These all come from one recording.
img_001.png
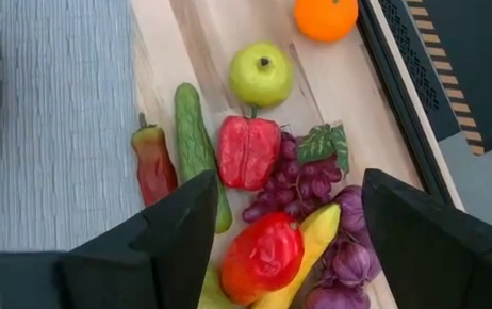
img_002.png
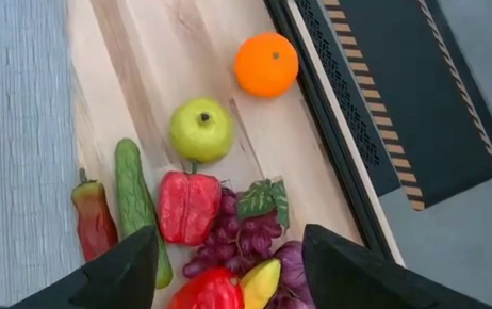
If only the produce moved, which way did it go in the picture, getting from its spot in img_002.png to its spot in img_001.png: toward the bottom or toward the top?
toward the top
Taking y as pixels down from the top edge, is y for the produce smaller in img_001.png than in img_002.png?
yes
